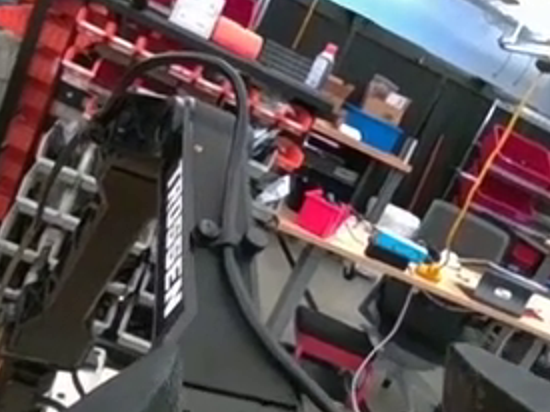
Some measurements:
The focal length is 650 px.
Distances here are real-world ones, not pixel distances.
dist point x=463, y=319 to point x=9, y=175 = 203 centimeters
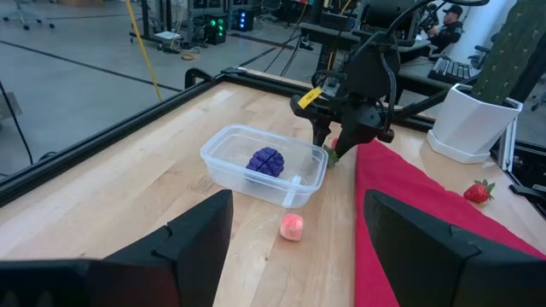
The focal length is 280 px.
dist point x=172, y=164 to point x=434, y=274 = 41 centimeters
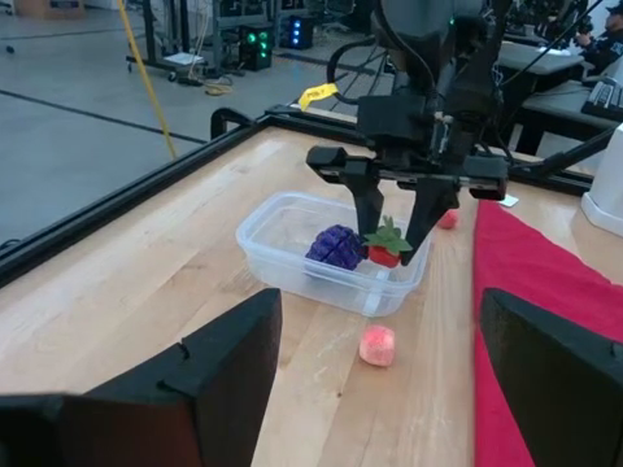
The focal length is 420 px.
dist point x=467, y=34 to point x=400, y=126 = 13 centimeters
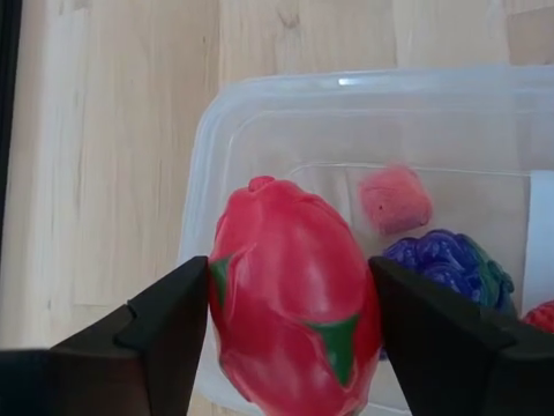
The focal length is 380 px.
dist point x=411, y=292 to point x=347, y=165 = 11 centimeters
